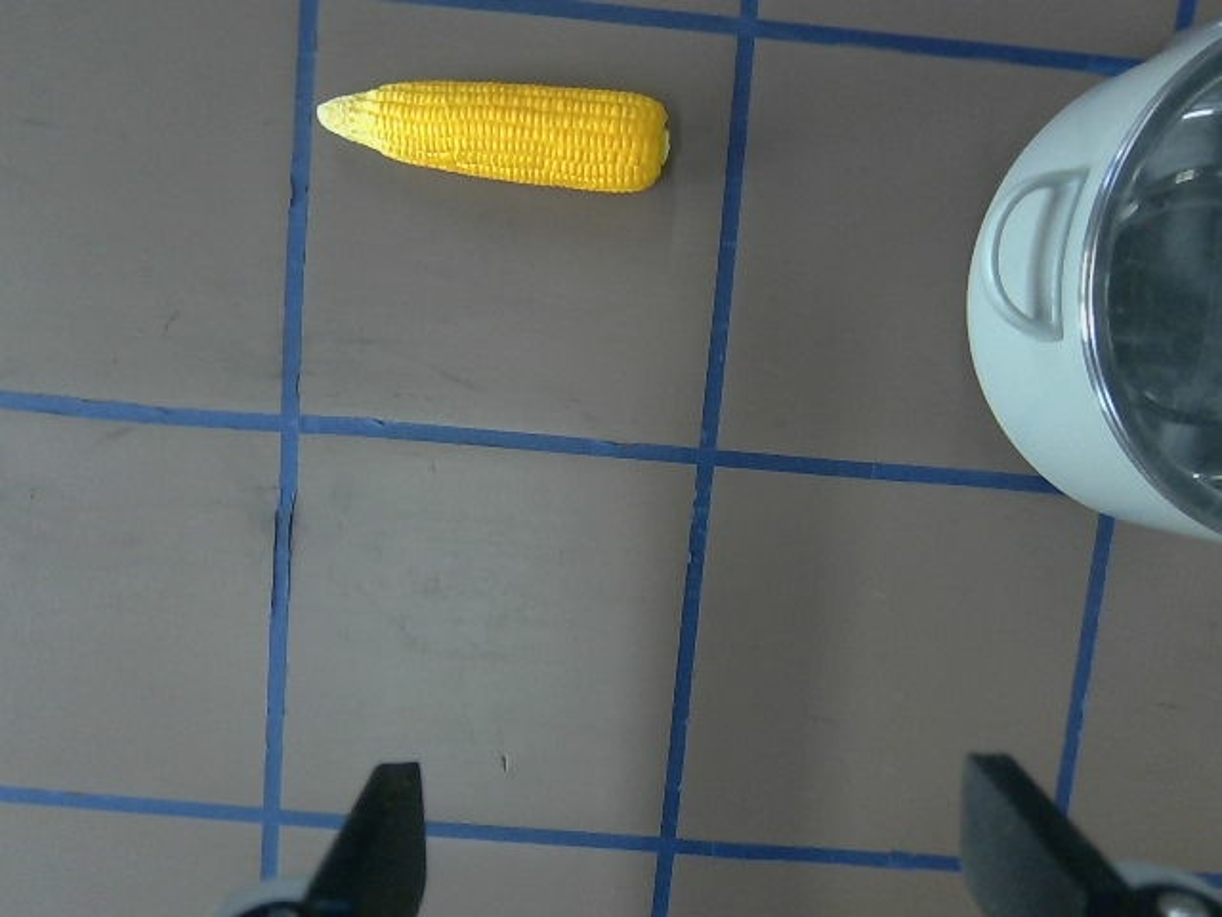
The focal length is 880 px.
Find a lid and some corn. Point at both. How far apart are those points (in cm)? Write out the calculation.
Lid: at (1152, 291), depth ≈ 45.7 cm
Corn: at (510, 132), depth ≈ 44.6 cm
Difference across the image ≈ 34.0 cm
Depth difference = 45.7 - 44.6 = 1.1 cm
Total distance = sqrt(difference across the image^2 + depth difference^2) = sqrt(34.0^2 + 1.1^2) = 34.0 cm
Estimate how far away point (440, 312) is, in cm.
50.0
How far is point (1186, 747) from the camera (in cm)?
53.8
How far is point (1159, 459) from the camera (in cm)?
38.4
